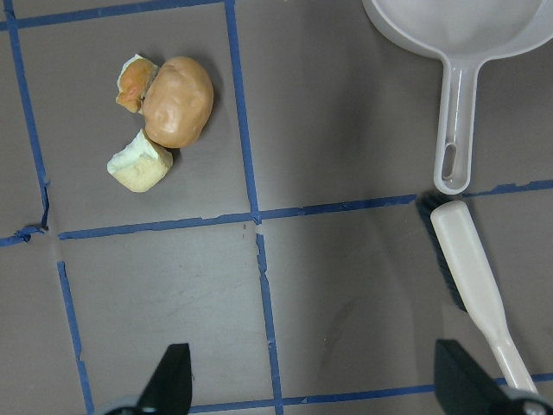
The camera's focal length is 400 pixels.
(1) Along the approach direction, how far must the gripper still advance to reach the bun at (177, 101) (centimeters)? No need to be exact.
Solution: Only counting the approach direction, the bun at (177, 101) is forward of the fingertip plane by 25 cm.
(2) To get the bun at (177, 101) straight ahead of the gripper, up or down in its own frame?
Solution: For pointing at the bun at (177, 101), the required vertical shift in the gripper's own frame is up.
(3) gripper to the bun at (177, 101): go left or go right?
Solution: To grasp the bun at (177, 101), the jaws have to slide left.
